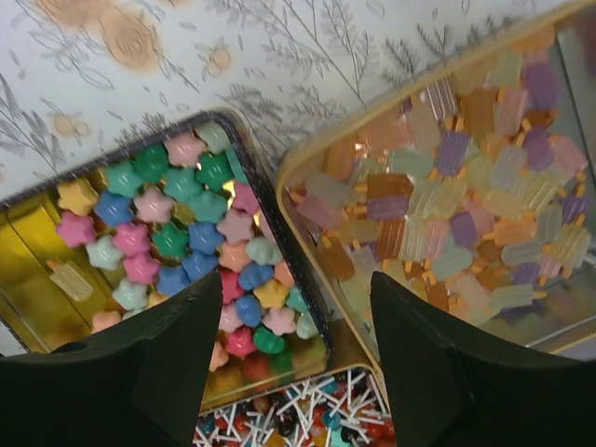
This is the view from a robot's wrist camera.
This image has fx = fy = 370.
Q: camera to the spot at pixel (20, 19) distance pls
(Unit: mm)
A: The estimated depth of the spot at pixel (20, 19) from the camera is 201 mm.
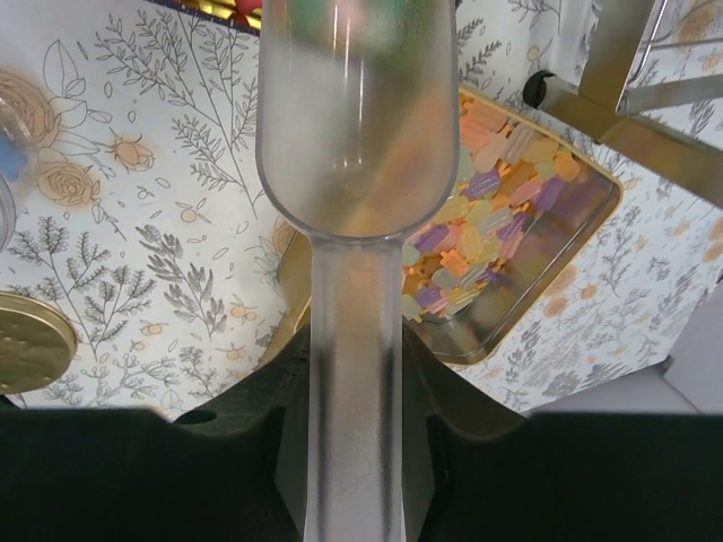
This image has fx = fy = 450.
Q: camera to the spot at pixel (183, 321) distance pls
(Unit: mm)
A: The estimated depth of the spot at pixel (183, 321) from the camera is 322 mm.
